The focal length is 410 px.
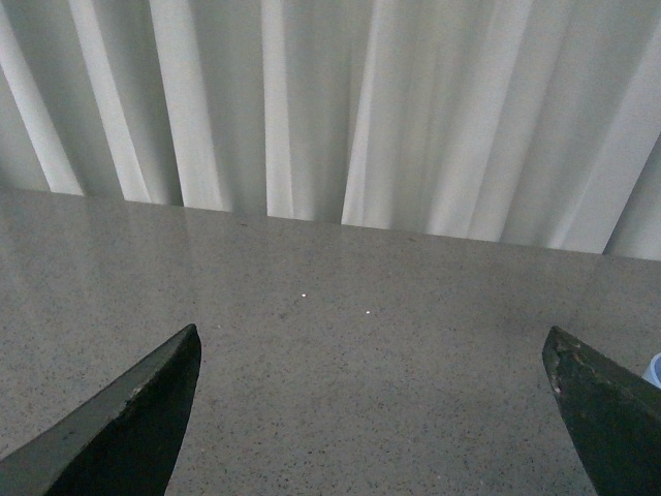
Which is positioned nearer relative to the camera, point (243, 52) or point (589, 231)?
point (243, 52)

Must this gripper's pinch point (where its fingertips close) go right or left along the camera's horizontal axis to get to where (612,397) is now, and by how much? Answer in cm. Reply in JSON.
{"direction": "right", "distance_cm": 4.5}

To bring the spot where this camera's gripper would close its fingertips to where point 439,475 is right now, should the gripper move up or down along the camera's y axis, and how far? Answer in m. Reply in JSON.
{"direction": "down", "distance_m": 0.161}

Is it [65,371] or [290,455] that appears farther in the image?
[65,371]

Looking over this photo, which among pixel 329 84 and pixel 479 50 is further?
pixel 329 84

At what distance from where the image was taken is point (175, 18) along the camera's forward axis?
548 millimetres

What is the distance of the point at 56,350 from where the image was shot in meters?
0.433

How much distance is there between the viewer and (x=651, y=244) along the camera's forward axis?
0.648 meters

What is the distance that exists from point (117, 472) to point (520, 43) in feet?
1.924

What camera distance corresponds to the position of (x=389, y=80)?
557 mm

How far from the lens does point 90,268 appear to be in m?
0.569

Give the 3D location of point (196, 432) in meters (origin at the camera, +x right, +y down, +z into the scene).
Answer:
(-0.117, 0.157, 0.361)

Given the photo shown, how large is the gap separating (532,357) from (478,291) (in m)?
0.122

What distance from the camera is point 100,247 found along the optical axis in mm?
615

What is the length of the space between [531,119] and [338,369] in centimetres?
42.6

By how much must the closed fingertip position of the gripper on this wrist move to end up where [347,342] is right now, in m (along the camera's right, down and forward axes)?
(0.011, 0.078, 0.362)

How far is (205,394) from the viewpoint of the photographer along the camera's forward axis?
396mm

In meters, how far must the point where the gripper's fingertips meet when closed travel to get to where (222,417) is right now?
0.319

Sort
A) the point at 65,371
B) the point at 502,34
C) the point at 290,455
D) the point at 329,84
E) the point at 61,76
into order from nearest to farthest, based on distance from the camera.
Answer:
1. the point at 290,455
2. the point at 65,371
3. the point at 502,34
4. the point at 329,84
5. the point at 61,76

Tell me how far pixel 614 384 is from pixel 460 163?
1.881 feet

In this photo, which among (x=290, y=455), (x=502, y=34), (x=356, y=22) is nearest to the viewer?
(x=290, y=455)

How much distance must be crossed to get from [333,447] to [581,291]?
42.5 cm

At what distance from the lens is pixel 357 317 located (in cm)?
50.2

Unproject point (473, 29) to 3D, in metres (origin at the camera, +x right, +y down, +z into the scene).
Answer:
(0.182, -0.284, 0.517)

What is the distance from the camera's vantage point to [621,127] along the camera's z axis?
1.784 feet

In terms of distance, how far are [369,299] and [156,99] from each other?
470mm

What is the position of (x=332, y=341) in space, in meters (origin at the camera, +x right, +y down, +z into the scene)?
(0.002, 0.098, 0.464)
